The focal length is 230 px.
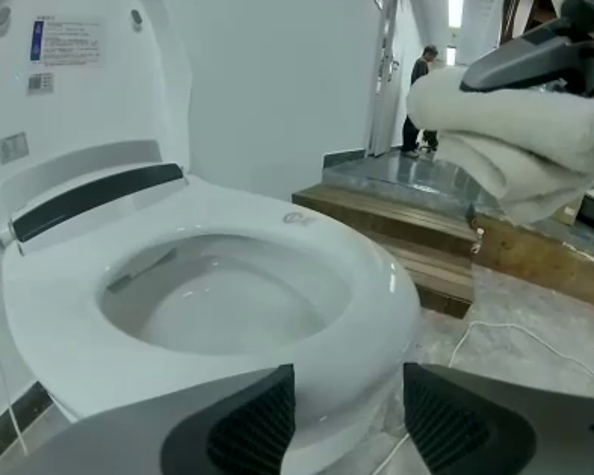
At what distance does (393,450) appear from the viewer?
0.358m

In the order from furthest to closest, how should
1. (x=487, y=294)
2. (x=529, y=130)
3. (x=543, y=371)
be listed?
(x=487, y=294) → (x=543, y=371) → (x=529, y=130)

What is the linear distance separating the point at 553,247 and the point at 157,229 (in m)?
1.594

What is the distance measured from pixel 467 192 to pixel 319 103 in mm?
1124

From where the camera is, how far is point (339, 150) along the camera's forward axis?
1.697m

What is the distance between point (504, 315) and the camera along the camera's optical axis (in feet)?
2.245

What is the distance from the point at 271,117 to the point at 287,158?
0.244 metres

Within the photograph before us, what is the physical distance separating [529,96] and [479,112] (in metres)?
0.036

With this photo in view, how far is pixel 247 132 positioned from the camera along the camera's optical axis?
93.4cm

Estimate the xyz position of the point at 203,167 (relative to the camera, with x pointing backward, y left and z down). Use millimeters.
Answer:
(-807, 338, -251)

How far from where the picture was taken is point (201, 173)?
31.84 inches

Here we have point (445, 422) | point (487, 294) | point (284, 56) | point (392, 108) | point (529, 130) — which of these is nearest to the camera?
point (445, 422)

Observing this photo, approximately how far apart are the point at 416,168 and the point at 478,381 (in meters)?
2.191

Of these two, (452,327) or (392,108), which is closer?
(452,327)

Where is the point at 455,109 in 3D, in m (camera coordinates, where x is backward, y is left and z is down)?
(-0.126, -0.106, -0.095)

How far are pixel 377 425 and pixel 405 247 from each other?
786mm

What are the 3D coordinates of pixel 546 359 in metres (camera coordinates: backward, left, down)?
(-0.457, -0.911, 0.449)

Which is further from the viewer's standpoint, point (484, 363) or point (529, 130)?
point (484, 363)

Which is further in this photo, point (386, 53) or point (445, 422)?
point (386, 53)

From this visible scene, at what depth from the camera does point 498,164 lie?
0.114m

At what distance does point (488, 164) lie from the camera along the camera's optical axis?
124 mm

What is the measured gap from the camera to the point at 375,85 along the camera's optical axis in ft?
6.417

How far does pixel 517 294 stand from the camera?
787 mm
